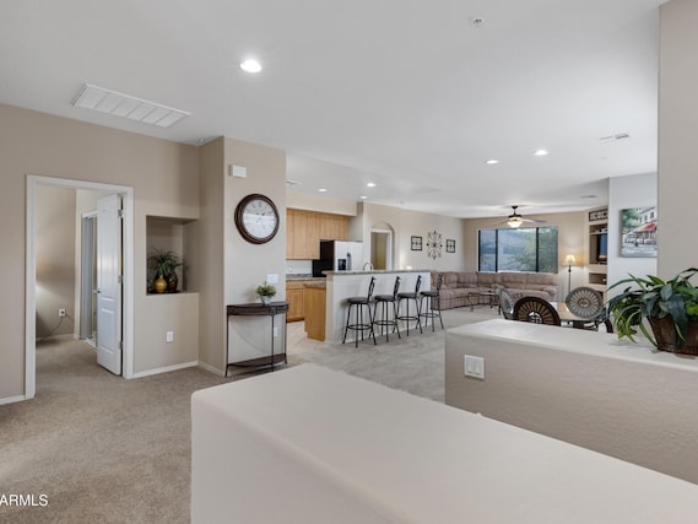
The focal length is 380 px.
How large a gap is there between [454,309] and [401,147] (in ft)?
21.4

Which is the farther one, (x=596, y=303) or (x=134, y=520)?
(x=596, y=303)

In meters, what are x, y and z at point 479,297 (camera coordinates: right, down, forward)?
(3.78, 1.03, 11.11)

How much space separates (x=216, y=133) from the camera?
417 cm

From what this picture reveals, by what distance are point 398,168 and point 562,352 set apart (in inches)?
173

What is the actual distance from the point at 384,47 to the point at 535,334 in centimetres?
196

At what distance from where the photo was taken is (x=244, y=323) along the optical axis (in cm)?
445

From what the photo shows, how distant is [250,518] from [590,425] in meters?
1.47

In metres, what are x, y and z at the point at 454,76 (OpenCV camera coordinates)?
(0.79, -1.38, 2.85)

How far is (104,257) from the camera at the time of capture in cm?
461

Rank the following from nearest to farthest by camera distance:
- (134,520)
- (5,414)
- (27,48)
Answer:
(134,520) → (27,48) → (5,414)

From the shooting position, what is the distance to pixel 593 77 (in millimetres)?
2866

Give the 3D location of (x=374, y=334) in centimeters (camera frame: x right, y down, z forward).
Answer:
(43, 121, 643)

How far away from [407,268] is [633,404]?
29.0 feet

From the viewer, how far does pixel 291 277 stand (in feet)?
27.5

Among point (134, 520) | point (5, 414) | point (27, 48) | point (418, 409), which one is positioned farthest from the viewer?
point (5, 414)

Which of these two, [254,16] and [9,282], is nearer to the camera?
[254,16]

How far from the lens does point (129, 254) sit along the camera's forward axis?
4.20m

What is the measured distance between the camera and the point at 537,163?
535cm

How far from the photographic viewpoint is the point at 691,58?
6.01 ft

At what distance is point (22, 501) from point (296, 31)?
3079mm

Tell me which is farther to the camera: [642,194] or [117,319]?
[642,194]

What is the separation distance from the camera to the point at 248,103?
11.1 ft
